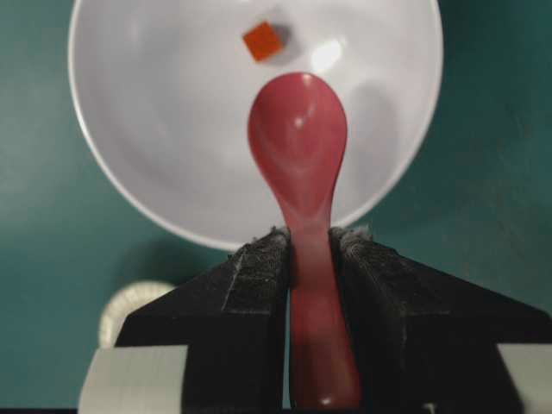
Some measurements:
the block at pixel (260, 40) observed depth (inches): 10.3
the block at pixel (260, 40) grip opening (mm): 14
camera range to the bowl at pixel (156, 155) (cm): 25.7
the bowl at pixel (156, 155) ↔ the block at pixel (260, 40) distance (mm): 72
